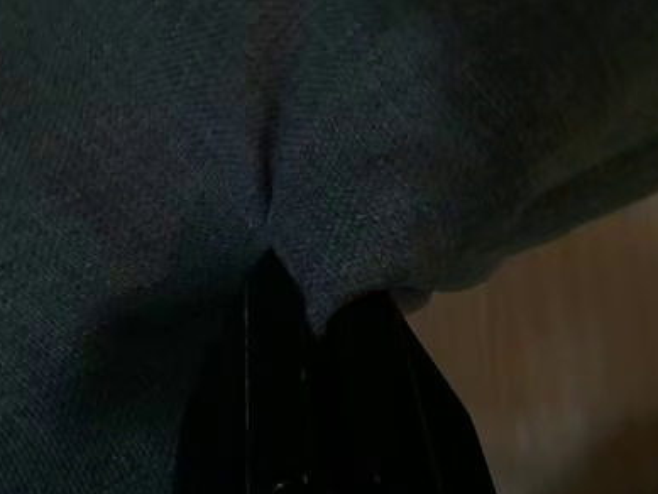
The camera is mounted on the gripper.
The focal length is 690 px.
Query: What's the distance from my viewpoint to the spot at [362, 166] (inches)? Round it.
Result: about 4 in
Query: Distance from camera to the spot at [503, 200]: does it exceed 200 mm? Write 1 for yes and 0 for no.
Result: 0
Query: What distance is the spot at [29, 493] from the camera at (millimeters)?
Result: about 95 mm
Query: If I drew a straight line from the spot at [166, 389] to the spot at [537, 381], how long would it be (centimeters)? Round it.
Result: about 61 cm
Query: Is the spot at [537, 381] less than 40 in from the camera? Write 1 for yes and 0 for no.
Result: 1
